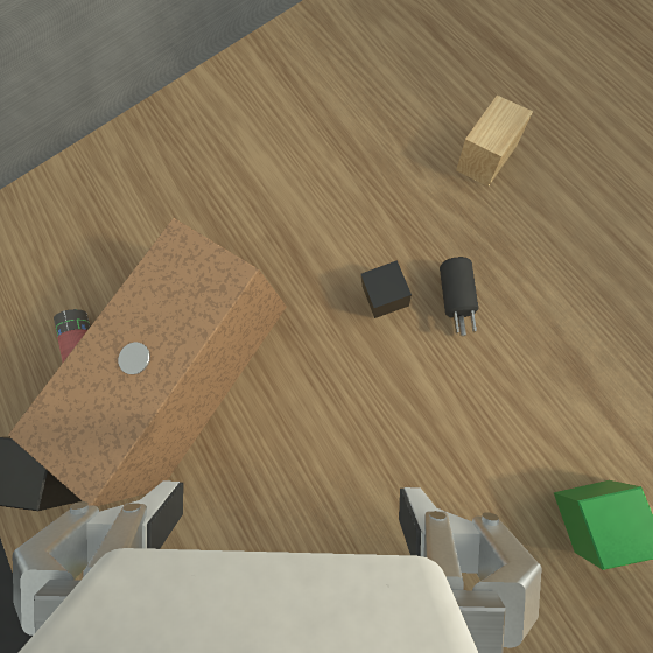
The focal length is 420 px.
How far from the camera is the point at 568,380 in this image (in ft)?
1.04

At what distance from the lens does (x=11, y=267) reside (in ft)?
1.33

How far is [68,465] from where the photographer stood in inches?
10.25

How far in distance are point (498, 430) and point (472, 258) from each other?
141 millimetres

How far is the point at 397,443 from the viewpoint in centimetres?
32.2

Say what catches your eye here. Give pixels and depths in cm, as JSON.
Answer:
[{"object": "battery", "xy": [70, 329], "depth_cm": 35.3}, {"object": "cube", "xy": [608, 522], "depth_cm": 25.7}, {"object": "charger", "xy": [458, 292], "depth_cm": 31.7}, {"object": "block", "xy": [386, 289], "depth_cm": 32.1}, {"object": "coin", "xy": [134, 358], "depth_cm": 27.0}, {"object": "box", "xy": [182, 380], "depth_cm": 26.8}]

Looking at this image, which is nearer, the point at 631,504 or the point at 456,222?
the point at 631,504

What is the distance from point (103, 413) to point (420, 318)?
24.1cm

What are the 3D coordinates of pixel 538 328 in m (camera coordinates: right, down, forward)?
(0.167, 0.001, 0.330)

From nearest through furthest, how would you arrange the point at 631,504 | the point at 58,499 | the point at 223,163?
the point at 631,504, the point at 58,499, the point at 223,163

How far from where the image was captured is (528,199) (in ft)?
1.17

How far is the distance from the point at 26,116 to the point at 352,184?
1.762 ft

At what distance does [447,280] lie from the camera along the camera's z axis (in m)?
0.33

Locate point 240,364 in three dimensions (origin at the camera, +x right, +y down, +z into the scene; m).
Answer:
(-0.070, 0.031, 0.339)

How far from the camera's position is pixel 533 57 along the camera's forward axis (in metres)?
0.39

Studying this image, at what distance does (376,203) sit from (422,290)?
3.61 inches

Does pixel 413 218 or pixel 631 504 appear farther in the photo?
pixel 413 218

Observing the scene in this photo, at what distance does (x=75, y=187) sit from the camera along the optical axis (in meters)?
0.42
